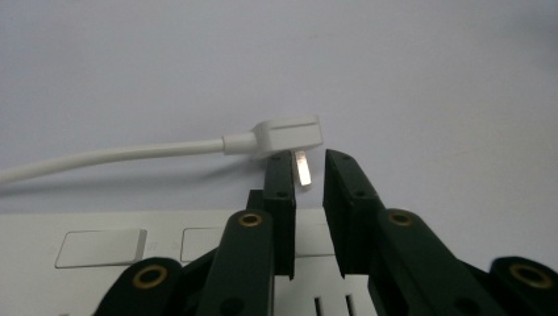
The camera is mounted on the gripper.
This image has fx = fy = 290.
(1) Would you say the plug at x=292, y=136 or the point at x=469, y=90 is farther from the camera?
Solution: The point at x=469, y=90
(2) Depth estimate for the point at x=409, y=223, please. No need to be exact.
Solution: Approximately 70mm
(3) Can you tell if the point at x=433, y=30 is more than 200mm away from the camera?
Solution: Yes
